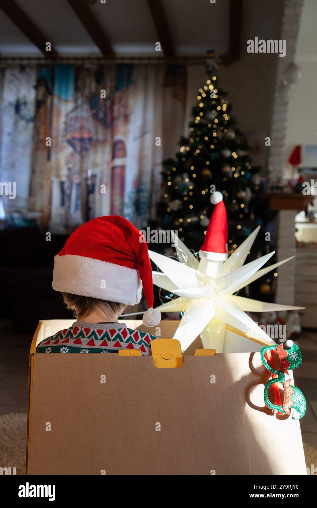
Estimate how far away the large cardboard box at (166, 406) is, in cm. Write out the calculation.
Edges: (27, 423), (300, 423)
Physical size ≈ 37.6 cm
Apparent size = 300 − 27 = 273 px
Focal length ≈ 430 px
Depth = focal length × physical size / apparent size = 430 × 37.6 / 273 = 59.2 cm
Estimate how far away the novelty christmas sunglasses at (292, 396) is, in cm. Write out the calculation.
Edges: (287, 341), (294, 419)
Physical size ≈ 11.0 cm
Apparent size = √((294 − 287)² + (419 − 341)²) = 78 px
Depth = focal length × physical size / apparent size = 430 × 11.0 / 78 = 60.6 cm
